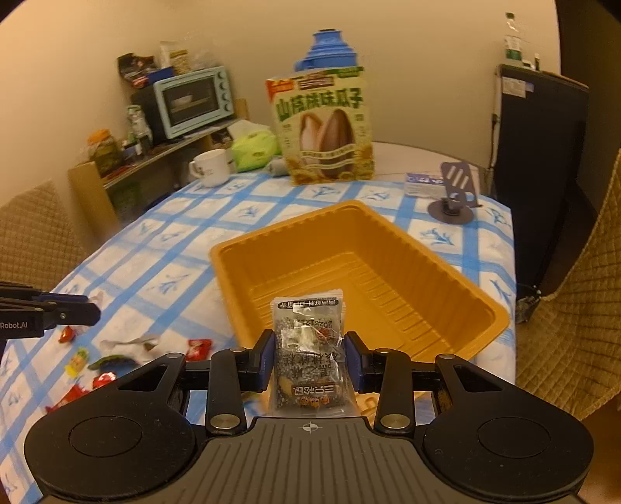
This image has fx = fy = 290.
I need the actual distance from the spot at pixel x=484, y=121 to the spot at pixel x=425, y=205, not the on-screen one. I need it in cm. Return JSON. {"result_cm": 77.5}
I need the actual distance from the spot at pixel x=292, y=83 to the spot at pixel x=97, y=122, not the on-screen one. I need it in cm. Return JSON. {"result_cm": 117.6}
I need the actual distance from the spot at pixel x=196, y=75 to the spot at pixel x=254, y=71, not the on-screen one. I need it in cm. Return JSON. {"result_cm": 30.0}
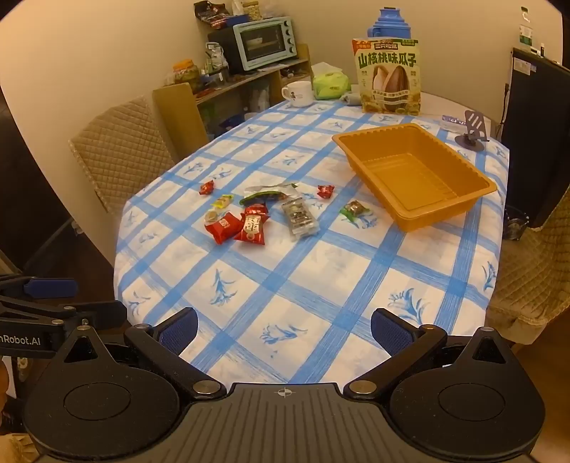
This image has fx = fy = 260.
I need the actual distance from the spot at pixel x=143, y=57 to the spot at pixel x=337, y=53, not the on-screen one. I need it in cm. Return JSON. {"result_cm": 113.2}
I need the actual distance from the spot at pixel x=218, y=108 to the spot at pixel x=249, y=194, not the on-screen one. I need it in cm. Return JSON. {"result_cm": 134.4}
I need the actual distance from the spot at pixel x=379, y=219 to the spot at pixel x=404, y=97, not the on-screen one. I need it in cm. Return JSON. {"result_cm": 51.3}
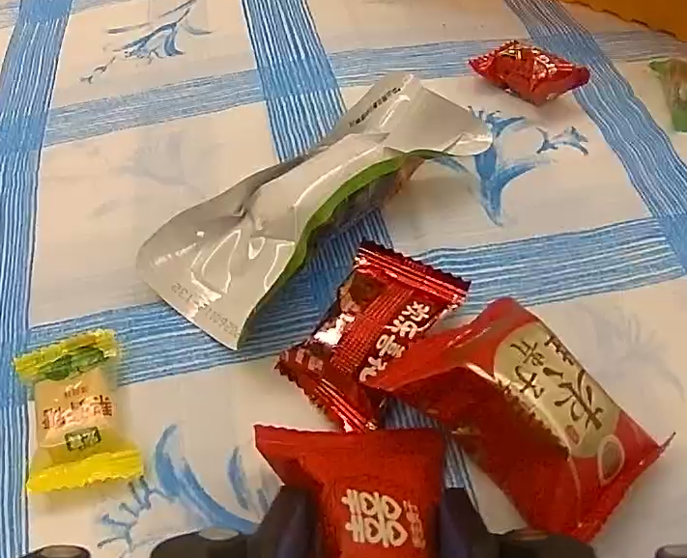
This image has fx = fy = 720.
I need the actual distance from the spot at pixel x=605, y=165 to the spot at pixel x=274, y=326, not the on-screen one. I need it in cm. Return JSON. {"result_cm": 13.5}
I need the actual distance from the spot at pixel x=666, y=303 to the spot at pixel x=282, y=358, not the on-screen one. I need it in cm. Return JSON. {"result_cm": 12.0}
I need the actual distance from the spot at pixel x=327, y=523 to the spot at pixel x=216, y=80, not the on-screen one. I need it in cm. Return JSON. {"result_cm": 20.3}
